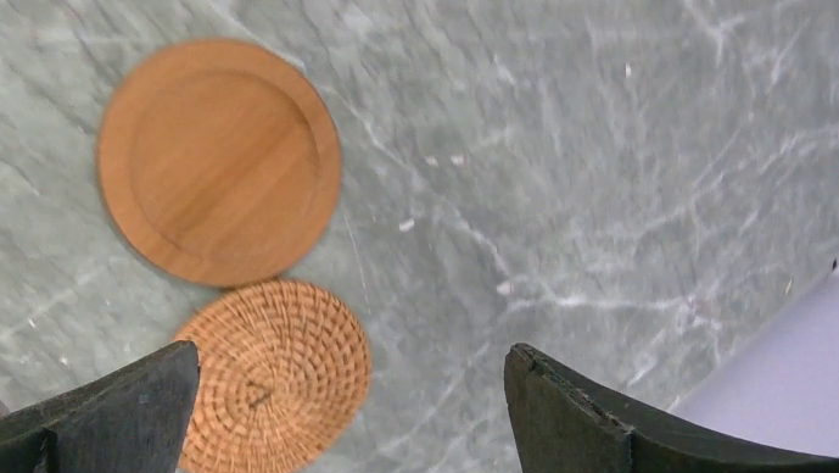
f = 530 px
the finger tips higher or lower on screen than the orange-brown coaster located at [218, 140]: Lower.
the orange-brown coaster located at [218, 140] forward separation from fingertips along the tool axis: 85 millimeters.
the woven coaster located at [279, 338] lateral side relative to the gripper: Left.
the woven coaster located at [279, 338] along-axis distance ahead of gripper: 50 millimeters.
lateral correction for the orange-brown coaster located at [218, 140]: 51 millimeters left.
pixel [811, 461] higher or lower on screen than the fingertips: Lower.
